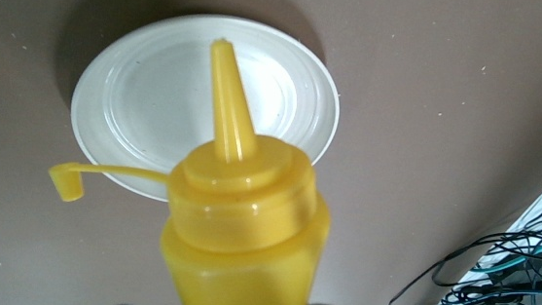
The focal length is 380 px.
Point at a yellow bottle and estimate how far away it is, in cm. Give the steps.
Pixel: (243, 239)
Edges: (169, 199), (324, 241)
Size in pixels = sqrt((324 - 169)^2 + (241 - 199)^2) = 161 px
True size ≈ 4.3 cm
Distance = focal length * true size / size in pixels = 380 * 4.3 / 161 = 10.1 cm
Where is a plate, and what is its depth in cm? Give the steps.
Pixel: (142, 101)
Edges: (72, 102), (333, 83)
Size in pixels = sqrt((333 - 72)^2 + (102 - 83)^2) = 262 px
True size ≈ 18.5 cm
Distance = focal length * true size / size in pixels = 380 * 18.5 / 262 = 26.8 cm
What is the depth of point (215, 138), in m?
0.10
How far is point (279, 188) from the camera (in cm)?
9.5
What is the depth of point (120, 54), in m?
0.24
